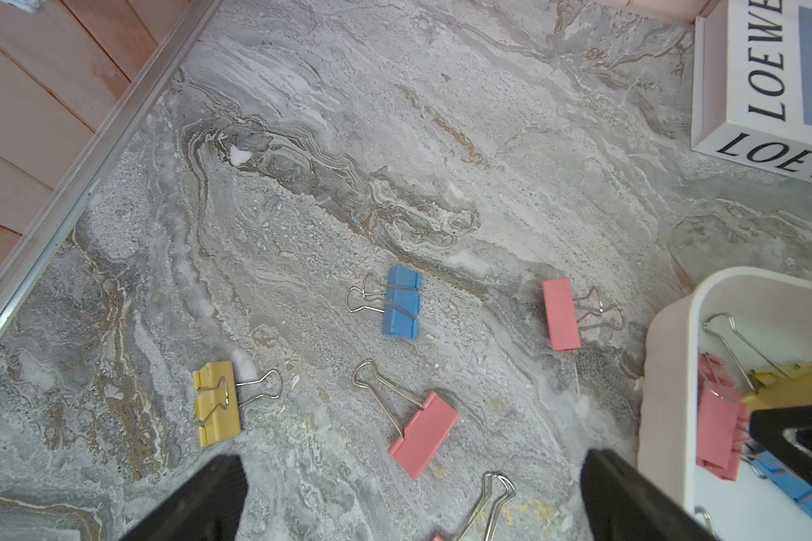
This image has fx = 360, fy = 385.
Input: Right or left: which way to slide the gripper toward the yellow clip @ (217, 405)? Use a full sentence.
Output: Compared with the jaws, the yellow clip @ (217, 405) is off to the left.
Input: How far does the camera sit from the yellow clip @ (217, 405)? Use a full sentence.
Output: Along the camera's viewing axis, the yellow clip @ (217, 405) is 24.7 cm out.
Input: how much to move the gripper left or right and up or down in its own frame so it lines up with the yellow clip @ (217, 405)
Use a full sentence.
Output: It's 13.4 cm to the left and 10.7 cm down in the gripper's frame.
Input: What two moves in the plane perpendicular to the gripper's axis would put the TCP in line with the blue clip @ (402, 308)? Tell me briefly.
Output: You'd move 0.8 cm to the left and 6.7 cm down.
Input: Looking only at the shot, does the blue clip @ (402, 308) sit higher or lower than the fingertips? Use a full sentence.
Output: In the shot, the blue clip @ (402, 308) appears higher than the fingertips.
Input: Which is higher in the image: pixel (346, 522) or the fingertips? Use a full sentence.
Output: In the image, the fingertips appear higher than pixel (346, 522).
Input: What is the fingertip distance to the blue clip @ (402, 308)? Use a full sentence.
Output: Measured from the fingertips, the blue clip @ (402, 308) is 18.1 cm away.
